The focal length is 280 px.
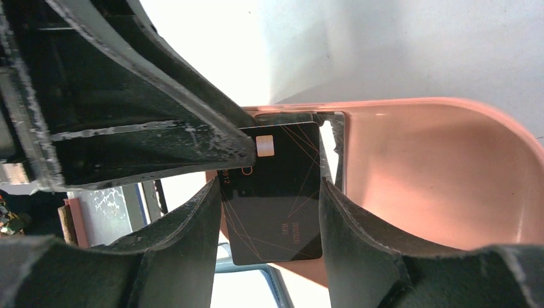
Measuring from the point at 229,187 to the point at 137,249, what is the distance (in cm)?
8.3

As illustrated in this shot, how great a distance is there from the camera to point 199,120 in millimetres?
119

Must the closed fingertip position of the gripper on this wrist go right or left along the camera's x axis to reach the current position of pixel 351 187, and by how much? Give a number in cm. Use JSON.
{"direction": "right", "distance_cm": 5.0}

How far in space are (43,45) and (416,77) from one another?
0.534 ft

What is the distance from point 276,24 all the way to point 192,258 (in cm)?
16.5

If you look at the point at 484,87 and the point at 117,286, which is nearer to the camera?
the point at 117,286

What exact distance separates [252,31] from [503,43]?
0.15 meters

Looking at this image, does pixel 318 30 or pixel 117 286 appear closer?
pixel 117 286

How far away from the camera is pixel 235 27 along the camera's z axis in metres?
0.22

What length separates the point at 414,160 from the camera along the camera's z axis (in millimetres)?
148

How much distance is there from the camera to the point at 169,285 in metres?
0.07

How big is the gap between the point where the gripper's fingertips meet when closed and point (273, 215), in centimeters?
1.6

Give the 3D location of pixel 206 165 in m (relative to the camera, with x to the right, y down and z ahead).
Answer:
(-0.031, 0.005, 0.128)

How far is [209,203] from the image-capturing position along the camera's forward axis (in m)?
0.11

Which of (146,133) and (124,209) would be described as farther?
(124,209)

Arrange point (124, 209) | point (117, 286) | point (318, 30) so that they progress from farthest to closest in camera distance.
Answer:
1. point (124, 209)
2. point (318, 30)
3. point (117, 286)

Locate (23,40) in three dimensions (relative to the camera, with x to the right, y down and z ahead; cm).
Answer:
(-8.6, -3.9, 9.4)

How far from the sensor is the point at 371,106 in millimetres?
159

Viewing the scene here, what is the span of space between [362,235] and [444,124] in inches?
3.59

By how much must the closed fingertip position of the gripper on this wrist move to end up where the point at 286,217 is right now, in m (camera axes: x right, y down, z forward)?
(0.008, 0.017, 0.002)

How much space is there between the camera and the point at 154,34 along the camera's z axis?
148 mm

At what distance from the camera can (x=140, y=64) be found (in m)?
0.11

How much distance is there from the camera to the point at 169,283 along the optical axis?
69 millimetres

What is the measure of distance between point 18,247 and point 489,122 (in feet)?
0.53

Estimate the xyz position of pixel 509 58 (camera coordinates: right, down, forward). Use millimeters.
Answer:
(100, -41, 116)

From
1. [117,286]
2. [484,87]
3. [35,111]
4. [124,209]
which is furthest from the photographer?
[124,209]

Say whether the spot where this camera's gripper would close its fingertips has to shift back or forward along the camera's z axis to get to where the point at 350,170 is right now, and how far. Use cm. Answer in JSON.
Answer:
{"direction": "forward", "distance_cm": 2.2}
